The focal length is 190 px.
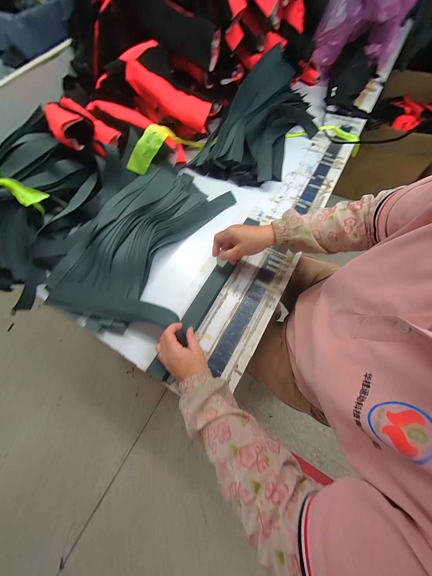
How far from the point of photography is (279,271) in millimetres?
472

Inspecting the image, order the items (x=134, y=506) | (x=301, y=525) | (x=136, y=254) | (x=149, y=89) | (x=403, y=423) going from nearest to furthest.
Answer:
(x=403, y=423), (x=301, y=525), (x=136, y=254), (x=149, y=89), (x=134, y=506)

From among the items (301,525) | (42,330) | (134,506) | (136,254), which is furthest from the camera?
(42,330)

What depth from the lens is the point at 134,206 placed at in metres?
0.50

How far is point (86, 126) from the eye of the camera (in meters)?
0.47

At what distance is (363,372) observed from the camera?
0.21m

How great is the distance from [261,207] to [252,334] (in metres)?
0.37

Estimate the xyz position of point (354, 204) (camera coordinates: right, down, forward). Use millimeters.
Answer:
(251, -152, 337)

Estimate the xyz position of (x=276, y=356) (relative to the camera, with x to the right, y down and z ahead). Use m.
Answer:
(0.149, 0.166, 0.455)

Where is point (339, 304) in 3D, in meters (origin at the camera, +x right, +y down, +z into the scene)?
(0.180, 0.025, 0.273)

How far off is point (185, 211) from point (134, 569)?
57.45 inches

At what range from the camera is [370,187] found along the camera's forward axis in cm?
116.6

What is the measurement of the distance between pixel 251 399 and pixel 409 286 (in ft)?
3.29

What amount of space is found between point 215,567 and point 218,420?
45.84 inches

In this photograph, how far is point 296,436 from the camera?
0.94m

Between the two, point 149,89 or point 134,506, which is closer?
point 149,89

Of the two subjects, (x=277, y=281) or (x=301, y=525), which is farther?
(x=277, y=281)

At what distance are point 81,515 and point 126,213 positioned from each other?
1.36 meters

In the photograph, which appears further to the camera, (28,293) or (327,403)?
(28,293)

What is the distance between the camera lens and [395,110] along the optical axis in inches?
45.04

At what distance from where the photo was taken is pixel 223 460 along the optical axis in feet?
0.84

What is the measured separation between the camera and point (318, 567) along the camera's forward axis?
0.16m

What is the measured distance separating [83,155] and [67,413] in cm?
117.2
